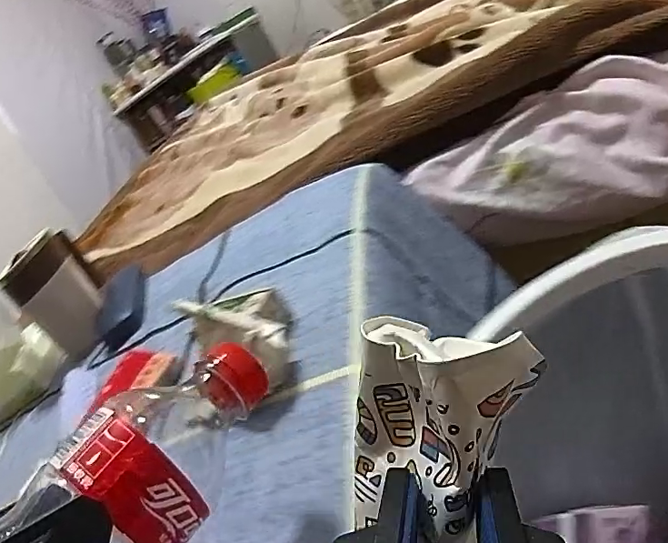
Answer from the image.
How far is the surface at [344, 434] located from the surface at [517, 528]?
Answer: Approximately 18.9 cm.
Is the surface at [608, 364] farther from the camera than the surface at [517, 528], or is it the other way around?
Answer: The surface at [608, 364] is the more distant one.
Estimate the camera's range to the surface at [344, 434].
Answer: I'd estimate 26.9 cm.
